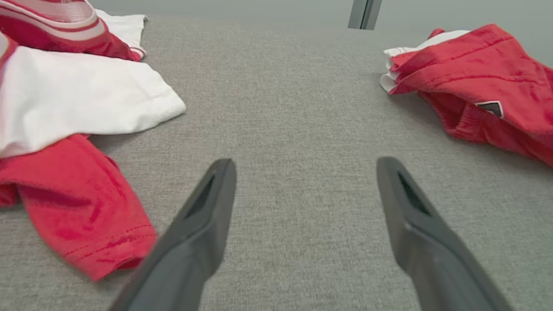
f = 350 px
**Not the pixel distance, the real one: how far is the point at (232, 98) from the point at (208, 219)?**
21 centimetres

**Let me know the depth of the point at (232, 98).**
28 centimetres

**How much distance separates the camera from the point at (208, 219)?**
8 centimetres

**What is the distance between the point at (61, 53) and the point at (305, 42), measured point to point?**
23 centimetres

**Please tell me the depth of the point at (348, 151) as seen from the camera.**
25 centimetres

**Is it more than 12 centimetres from the camera to the point at (61, 53)?**
Yep

**Let me know the depth of the point at (511, 47).**
27 centimetres

